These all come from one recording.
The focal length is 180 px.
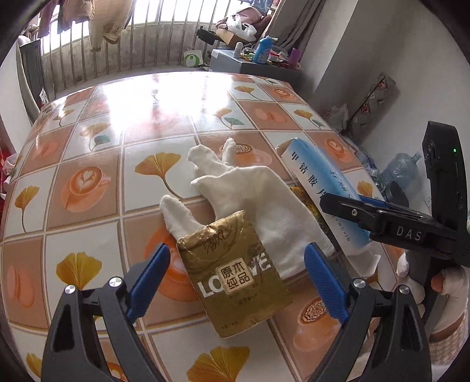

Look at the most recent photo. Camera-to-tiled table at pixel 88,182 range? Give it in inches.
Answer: 6 inches.
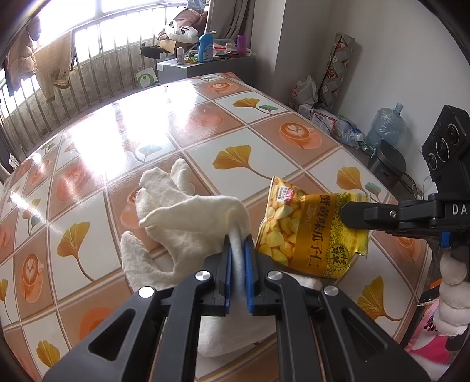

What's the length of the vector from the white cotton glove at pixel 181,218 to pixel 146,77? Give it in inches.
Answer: 86 inches.
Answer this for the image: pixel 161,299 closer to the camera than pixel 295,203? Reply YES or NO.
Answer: YES.
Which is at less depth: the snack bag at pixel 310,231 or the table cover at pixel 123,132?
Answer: The snack bag.
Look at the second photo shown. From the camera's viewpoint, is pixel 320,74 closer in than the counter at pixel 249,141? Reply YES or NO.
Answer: NO.
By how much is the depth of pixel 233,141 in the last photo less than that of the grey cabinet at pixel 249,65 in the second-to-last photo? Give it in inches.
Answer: 23 inches.
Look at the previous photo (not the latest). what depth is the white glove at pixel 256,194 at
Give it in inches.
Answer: 6 inches.
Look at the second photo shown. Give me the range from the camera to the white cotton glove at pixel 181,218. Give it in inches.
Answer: 4 inches.
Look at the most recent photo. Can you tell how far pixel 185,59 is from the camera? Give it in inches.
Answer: 31 inches.
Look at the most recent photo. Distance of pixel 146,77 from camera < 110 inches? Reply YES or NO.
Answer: YES.
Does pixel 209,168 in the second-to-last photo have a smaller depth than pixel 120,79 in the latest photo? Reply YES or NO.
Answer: YES.
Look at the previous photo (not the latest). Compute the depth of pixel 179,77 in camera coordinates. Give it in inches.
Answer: 13 inches.
